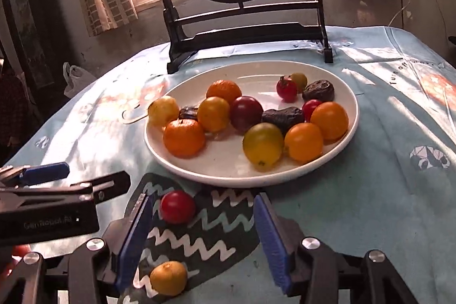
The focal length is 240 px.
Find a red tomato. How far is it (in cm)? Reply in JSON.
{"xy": [176, 208], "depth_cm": 19.1}
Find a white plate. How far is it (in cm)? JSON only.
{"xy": [221, 165], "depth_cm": 23.7}
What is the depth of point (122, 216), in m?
0.222
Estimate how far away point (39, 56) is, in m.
1.321
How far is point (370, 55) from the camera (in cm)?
35.3
